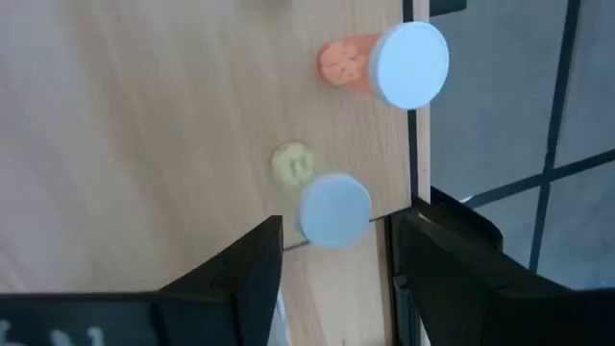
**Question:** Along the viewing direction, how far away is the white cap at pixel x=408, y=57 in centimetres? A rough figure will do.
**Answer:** 9 cm.

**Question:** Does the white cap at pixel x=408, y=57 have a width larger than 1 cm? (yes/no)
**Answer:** Yes.

